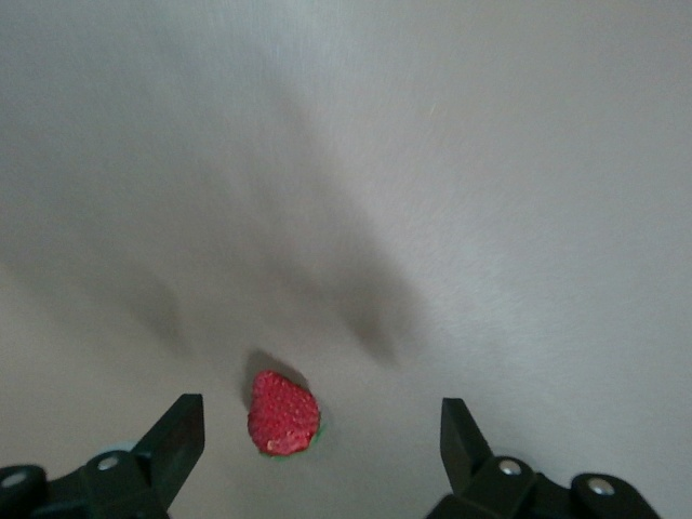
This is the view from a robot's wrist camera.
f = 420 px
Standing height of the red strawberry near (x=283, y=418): 1.7 cm
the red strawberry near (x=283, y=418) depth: 17.7 cm
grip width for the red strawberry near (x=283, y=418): 3.0 cm
